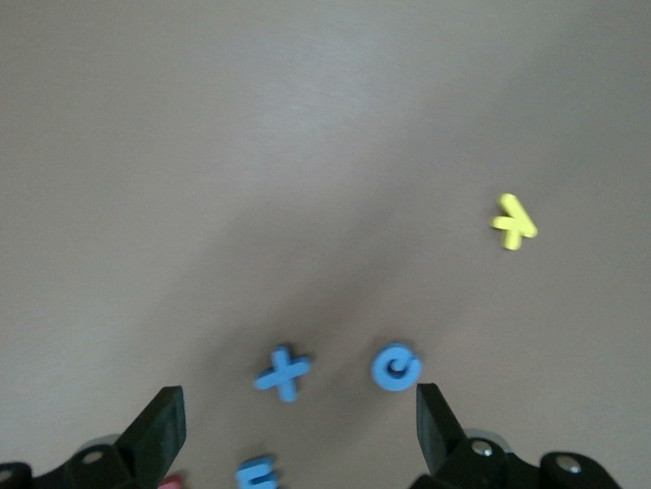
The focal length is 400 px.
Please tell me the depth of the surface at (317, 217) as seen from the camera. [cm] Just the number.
25.5
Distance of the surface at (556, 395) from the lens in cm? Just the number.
28.6
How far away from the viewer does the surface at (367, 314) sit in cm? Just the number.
26.9
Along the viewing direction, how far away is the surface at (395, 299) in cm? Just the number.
26.8
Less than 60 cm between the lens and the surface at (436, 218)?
yep
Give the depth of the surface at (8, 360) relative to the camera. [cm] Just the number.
25.8
